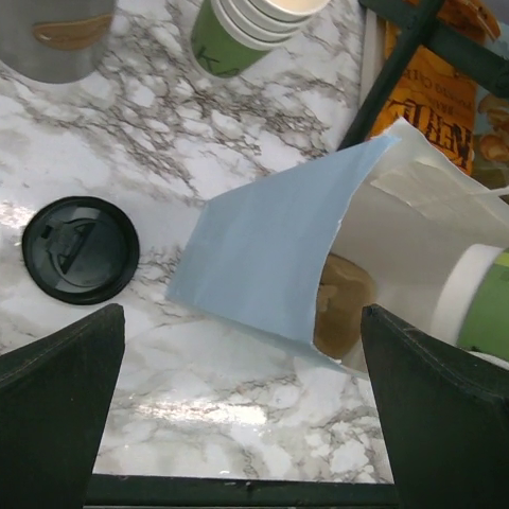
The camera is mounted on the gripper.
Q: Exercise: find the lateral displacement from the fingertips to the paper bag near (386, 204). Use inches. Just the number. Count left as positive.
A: -3.8
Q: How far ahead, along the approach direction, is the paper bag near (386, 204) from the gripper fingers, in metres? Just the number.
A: 0.137
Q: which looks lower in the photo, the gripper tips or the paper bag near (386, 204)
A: the gripper tips
